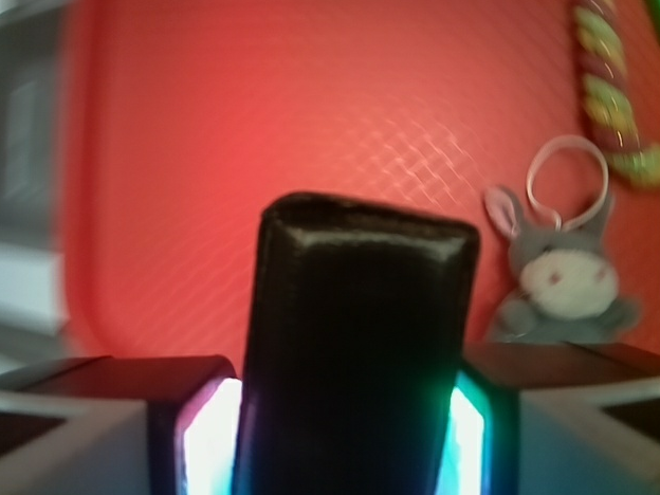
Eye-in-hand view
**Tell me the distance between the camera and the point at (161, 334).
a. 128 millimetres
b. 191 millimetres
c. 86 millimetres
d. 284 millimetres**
b. 191 millimetres

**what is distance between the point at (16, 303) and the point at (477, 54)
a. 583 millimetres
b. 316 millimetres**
b. 316 millimetres

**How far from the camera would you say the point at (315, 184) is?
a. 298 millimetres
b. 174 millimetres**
b. 174 millimetres

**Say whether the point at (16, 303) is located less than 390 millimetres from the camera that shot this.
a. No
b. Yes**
b. Yes

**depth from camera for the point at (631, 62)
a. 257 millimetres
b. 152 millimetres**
b. 152 millimetres

